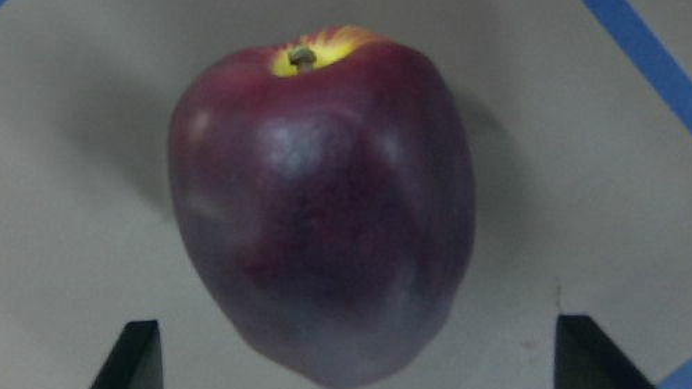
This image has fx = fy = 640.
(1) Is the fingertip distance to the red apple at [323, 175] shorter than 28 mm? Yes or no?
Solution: No
